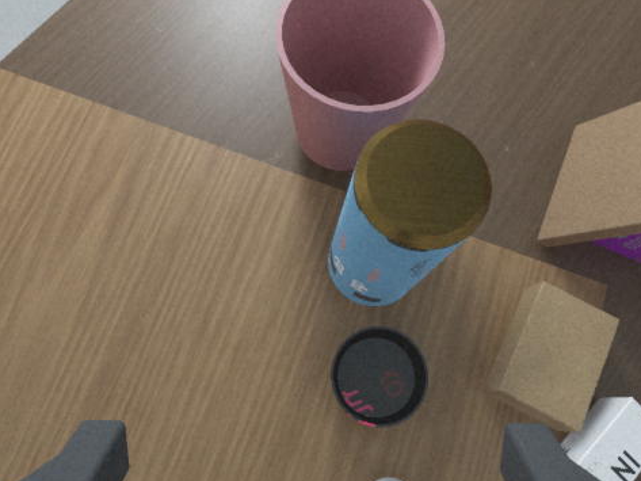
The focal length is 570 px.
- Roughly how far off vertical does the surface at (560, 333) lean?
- 90 deg
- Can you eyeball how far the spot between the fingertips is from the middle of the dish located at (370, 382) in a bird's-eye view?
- 5.2 cm
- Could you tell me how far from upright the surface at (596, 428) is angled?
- 1 deg
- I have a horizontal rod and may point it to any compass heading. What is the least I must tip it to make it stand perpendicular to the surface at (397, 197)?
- 90 deg
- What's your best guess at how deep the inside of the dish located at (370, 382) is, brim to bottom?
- 1.2 cm
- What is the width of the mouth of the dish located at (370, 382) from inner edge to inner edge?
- 5.1 cm
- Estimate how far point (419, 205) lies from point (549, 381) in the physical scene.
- 15.4 cm
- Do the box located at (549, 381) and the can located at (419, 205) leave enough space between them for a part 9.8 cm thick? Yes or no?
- No
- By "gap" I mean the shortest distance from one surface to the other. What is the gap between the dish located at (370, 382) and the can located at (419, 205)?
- 1.3 cm
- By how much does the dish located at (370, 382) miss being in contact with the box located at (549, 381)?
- 3.5 cm
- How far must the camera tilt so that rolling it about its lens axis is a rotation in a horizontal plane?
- 17 deg
